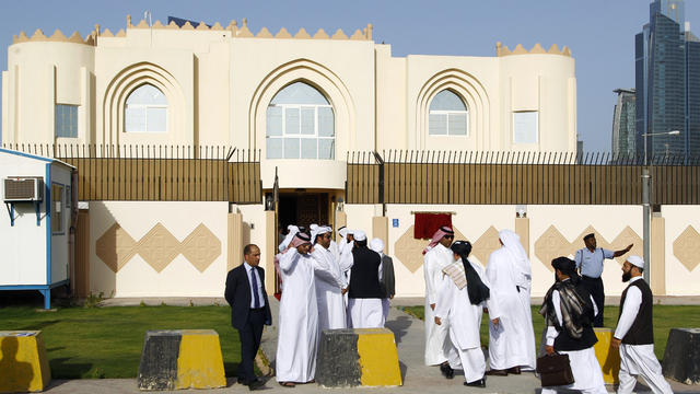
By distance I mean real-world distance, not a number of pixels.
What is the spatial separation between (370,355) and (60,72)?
16.9 meters

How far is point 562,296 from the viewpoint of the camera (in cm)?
912

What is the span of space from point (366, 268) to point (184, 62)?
544 inches

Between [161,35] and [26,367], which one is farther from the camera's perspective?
[161,35]

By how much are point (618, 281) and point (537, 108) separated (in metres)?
5.67

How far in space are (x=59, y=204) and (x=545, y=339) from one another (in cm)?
1374

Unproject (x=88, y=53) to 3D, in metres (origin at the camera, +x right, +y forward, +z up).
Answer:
(-7.38, 24.48, 4.05)

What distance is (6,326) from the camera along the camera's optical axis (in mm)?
16250

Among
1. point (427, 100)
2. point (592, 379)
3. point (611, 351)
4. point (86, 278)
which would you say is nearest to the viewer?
point (592, 379)

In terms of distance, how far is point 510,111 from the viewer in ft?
86.0

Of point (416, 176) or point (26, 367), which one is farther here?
point (416, 176)

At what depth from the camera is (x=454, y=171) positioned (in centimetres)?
2355

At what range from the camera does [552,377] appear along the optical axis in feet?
29.6

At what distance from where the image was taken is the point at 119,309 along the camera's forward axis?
19.5 metres

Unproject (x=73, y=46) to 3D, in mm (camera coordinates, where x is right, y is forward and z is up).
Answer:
(-7693, 24219, 4189)

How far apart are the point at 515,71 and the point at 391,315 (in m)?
10.7

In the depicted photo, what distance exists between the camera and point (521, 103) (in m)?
26.1

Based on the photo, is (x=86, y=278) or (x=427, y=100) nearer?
(x=86, y=278)

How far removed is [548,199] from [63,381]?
52.1 ft

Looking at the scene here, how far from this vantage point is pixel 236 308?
413 inches

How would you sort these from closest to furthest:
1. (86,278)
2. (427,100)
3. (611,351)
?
1. (611,351)
2. (86,278)
3. (427,100)

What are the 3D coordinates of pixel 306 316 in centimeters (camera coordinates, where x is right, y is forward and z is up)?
(-54, 1080, -149)

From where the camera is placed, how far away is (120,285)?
22.0 meters
